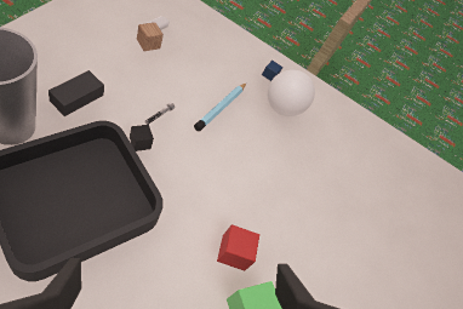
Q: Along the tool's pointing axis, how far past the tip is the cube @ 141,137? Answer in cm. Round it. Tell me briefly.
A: I'd say 28 cm.
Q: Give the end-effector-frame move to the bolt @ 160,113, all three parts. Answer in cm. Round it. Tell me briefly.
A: It needs 3 cm left, 5 cm up and 32 cm forward.
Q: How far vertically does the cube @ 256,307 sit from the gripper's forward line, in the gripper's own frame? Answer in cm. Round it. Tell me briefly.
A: Nudge it 11 cm down.
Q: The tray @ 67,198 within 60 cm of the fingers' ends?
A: yep
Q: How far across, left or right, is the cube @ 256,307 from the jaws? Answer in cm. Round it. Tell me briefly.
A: Close to 7 cm right.
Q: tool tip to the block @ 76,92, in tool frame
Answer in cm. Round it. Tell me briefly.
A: 12 cm left, 7 cm up and 30 cm forward.
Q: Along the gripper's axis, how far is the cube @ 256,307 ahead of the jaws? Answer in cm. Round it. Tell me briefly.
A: About 16 cm, forward only.
